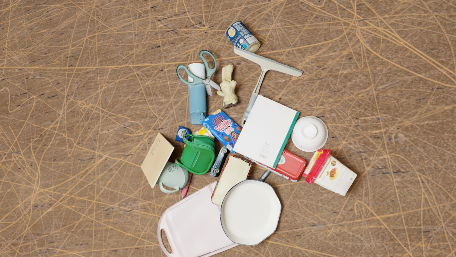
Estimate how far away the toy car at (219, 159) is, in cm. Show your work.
Opposite edges: (226, 147), (212, 176)
Physical span: about 11.0 cm
Span in the image = sqrt((226 - 212)^2 + (176 - 147)^2) = 32 px
Focal length: about 330 px
Depth = focal length * physical span / span in the image = 330 * 11.0 / 32 = 113.4 cm
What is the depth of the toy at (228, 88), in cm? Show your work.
Opposite edges: (224, 66), (228, 107)
Physical span: about 14.4 cm
Span in the image = sqrt((228 - 224)^2 + (107 - 66)^2) = 41 px
Depth = focal length * physical span / span in the image = 330 * 14.4 / 41 = 115.9 cm
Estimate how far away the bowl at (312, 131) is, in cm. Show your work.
Opposite edges: (291, 135), (328, 135)
Physical span: about 11.8 cm
Span in the image = 328 - 291 = 37 px
Depth = focal length * physical span / span in the image = 330 * 11.8 / 37 = 105.2 cm
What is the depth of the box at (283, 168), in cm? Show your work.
Opposite edges: (244, 156), (295, 181)
Physical span: about 18.6 cm
Span in the image = sqrt((295 - 244)^2 + (181 - 156)^2) = 57 px
Depth = focal length * physical span / span in the image = 330 * 18.6 / 57 = 107.7 cm
